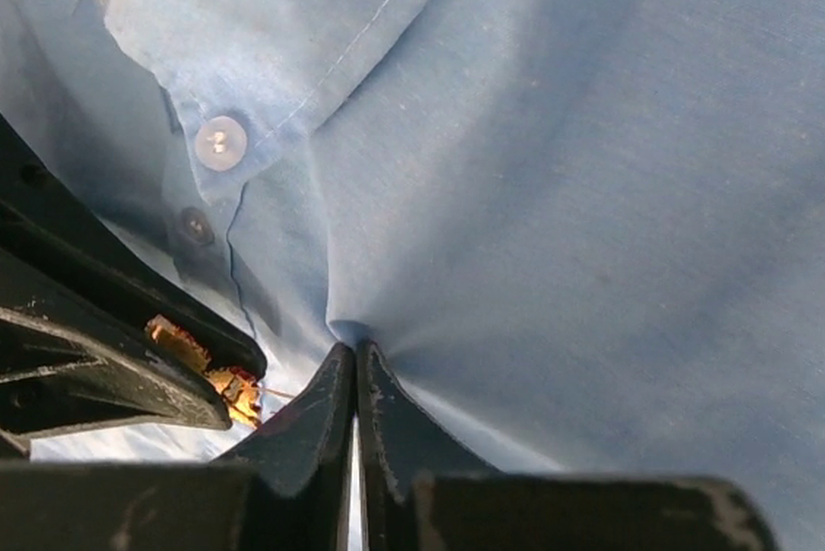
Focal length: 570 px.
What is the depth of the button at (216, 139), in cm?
14.0
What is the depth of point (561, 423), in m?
0.141
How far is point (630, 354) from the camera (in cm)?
12.2
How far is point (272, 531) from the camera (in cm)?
3.7
